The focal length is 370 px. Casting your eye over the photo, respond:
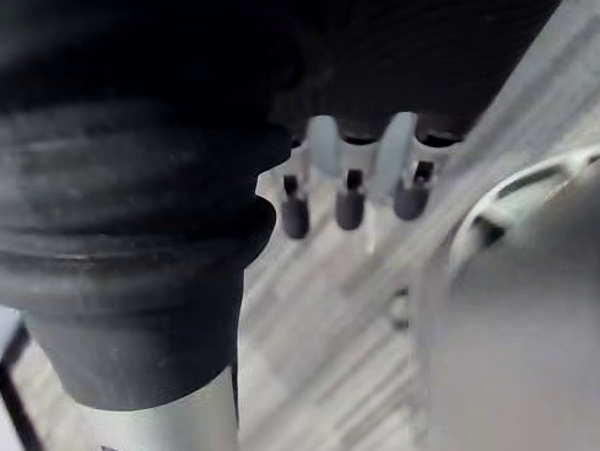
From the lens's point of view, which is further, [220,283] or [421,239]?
[421,239]

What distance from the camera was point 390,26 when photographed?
7.3cm

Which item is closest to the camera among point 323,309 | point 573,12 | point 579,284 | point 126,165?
point 126,165

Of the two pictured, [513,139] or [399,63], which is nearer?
[399,63]

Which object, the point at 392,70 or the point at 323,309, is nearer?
the point at 392,70

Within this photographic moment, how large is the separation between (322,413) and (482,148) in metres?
0.53

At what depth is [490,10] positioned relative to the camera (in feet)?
0.24

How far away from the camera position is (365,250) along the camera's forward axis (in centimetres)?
63.5

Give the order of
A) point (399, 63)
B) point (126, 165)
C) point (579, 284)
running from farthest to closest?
point (579, 284) > point (399, 63) > point (126, 165)

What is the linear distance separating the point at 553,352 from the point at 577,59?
21.08 inches

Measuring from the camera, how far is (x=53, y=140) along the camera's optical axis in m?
0.05

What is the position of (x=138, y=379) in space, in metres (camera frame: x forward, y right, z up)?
(0.061, -0.027, -0.026)

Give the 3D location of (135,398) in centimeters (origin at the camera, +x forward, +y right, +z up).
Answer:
(6.3, -2.8, -3.0)

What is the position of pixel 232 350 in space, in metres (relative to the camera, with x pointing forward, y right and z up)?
(0.071, -0.013, -0.024)

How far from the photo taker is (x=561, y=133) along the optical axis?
0.50 metres

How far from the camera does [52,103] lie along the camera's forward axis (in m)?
0.05

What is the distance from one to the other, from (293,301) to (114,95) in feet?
2.22

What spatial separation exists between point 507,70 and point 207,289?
87 mm

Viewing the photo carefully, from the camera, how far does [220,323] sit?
6.5 centimetres

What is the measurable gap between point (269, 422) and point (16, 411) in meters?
0.82

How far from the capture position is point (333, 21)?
0.223 ft

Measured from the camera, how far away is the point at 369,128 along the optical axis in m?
0.12

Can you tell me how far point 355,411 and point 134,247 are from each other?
0.67 metres
